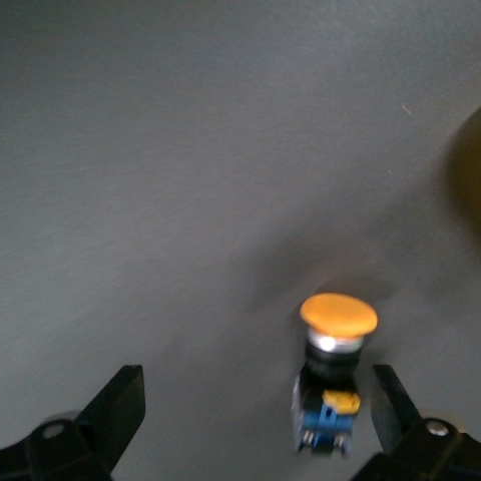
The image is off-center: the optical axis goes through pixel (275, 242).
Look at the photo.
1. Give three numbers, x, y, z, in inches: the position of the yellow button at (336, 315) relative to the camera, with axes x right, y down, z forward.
(1.2, 1.4, 7.6)
